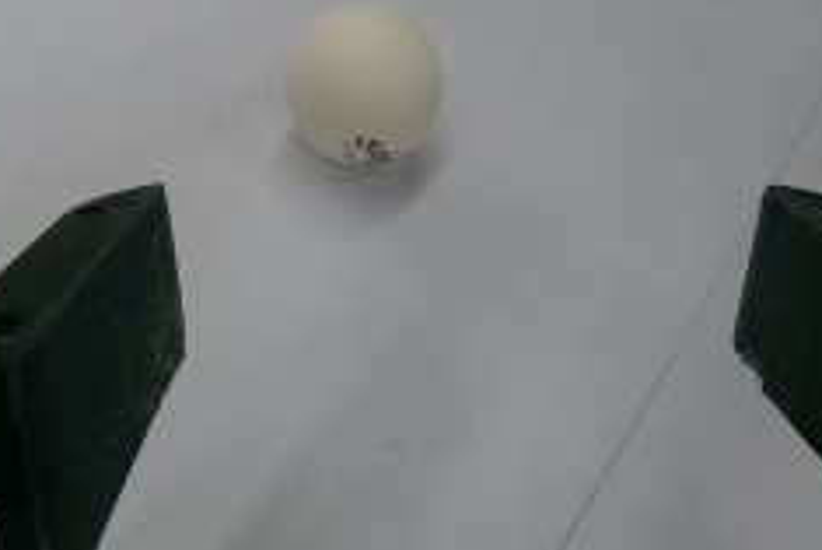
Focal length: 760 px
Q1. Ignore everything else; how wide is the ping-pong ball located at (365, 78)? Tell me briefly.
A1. Looks like 1.4 in.

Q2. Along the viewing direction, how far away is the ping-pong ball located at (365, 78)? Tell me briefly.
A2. Maybe 6.9 in.

